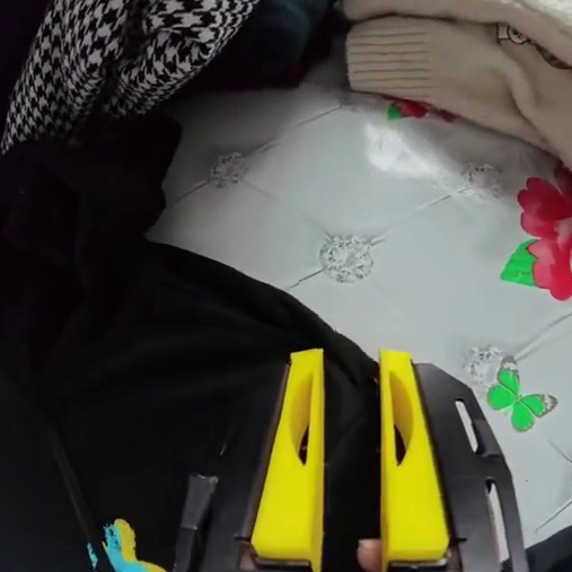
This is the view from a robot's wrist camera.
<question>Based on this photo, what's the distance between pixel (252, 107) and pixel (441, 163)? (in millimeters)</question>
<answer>168 mm.</answer>
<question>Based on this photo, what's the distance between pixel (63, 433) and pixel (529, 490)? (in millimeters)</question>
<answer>361 mm.</answer>
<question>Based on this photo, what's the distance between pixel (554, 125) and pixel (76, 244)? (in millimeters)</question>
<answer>348 mm.</answer>
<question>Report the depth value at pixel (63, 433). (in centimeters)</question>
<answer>21.3 cm.</answer>
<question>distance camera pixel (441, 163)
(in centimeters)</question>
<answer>21.7 cm.</answer>
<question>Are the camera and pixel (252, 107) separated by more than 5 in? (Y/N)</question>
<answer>Y.</answer>
